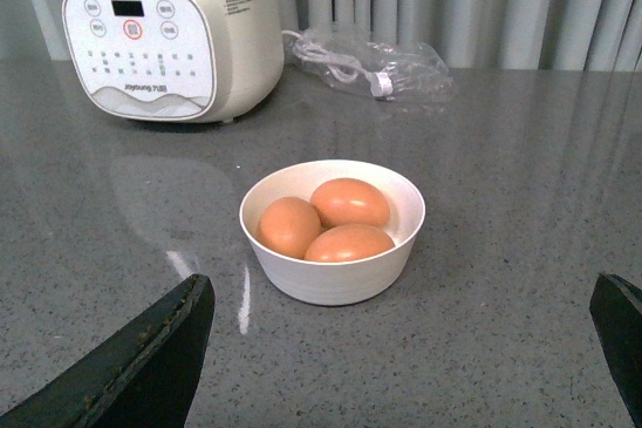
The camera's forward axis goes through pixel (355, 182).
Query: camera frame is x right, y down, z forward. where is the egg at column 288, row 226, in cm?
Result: (-4.2, 2.8, 29.4)
